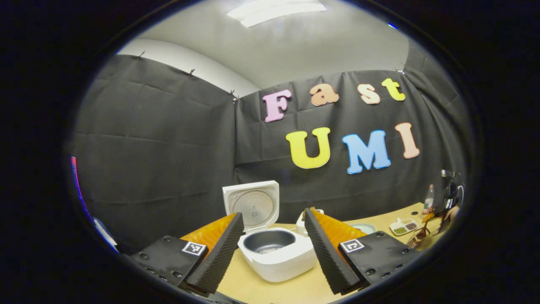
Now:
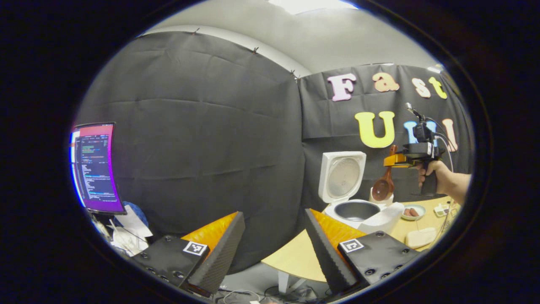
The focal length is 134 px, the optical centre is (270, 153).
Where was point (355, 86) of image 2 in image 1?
[289, 103]
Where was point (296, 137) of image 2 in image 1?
[228, 162]
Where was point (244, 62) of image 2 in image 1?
[175, 88]
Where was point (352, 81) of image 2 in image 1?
[287, 98]
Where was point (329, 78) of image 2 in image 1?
[264, 97]
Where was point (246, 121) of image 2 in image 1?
[170, 152]
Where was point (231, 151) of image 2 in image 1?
[157, 182]
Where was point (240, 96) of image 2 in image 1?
[165, 126]
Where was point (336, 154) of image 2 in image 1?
[236, 188]
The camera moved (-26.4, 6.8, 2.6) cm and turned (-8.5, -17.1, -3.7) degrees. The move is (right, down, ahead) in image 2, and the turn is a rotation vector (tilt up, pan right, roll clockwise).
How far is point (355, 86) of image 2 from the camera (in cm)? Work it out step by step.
In image 1: (289, 103)
Lens distortion: too large to triangulate
Depth by eye ≈ 91.8 cm
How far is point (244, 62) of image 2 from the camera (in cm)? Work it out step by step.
In image 1: (175, 88)
Lens distortion: too large to triangulate
Depth by eye ≈ 80.9 cm
